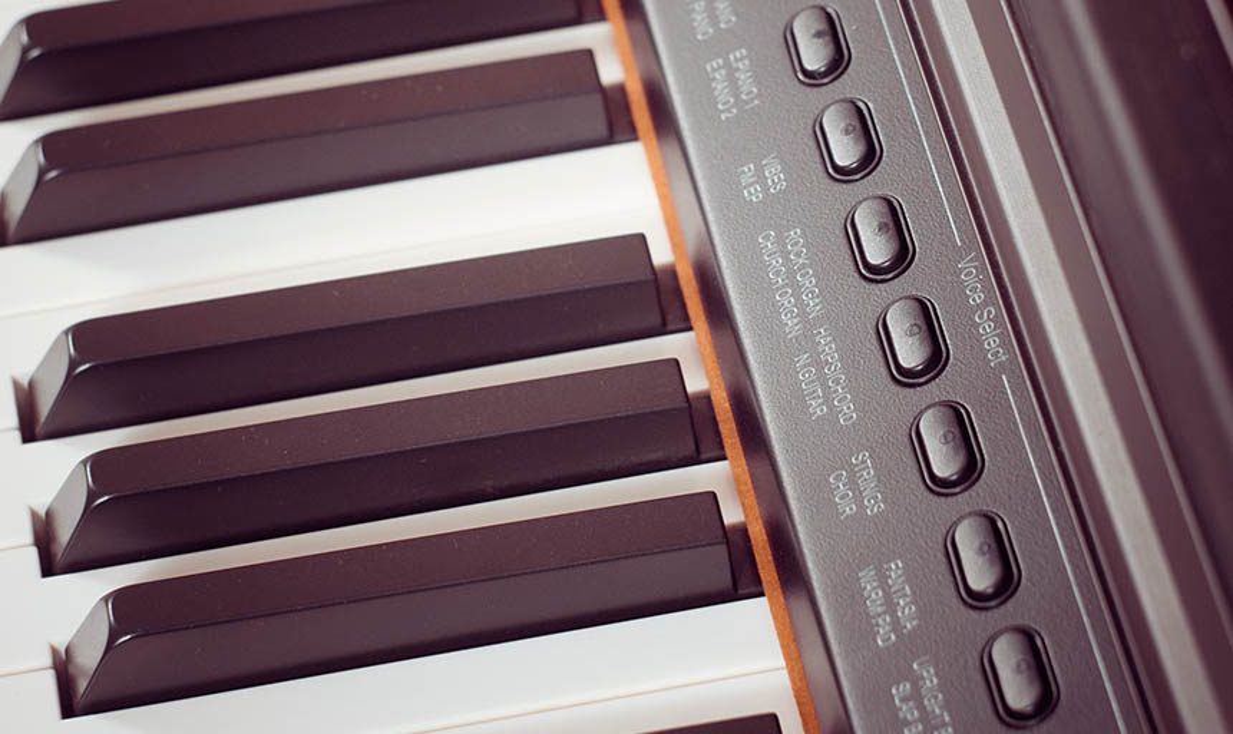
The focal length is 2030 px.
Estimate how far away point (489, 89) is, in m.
0.31
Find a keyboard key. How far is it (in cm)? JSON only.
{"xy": [399, 602], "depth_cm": 28.4}
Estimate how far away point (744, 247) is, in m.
0.29
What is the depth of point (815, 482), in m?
0.27
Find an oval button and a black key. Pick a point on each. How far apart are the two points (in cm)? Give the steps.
Oval button: at (982, 559), depth ≈ 26.7 cm
Black key: at (373, 463), depth ≈ 29.1 cm
Difference in the image plane ≈ 8.4 cm
Depth difference = 29.1 − 26.7 = 2.4 cm
Straight-line distance = √(difference in the image plane² + depth difference²) = √(8.4² + 2.4²) = 8.7 cm
